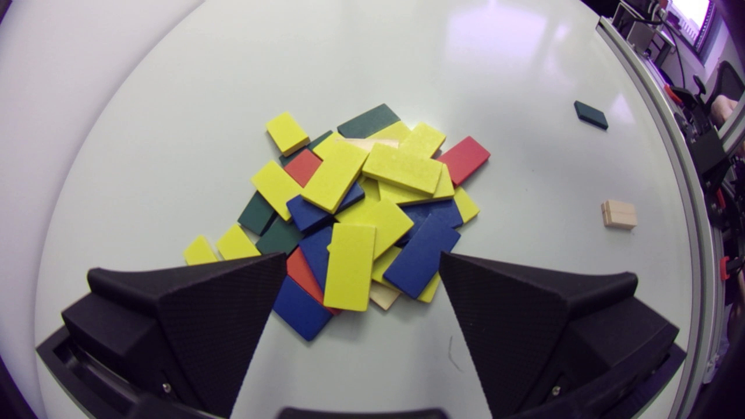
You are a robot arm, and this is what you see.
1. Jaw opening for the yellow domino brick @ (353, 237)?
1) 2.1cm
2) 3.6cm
1) 2.1cm
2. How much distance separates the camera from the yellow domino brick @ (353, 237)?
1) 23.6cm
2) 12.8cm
2) 12.8cm
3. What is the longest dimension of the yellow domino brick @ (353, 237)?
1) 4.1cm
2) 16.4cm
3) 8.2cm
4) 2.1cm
1) 4.1cm
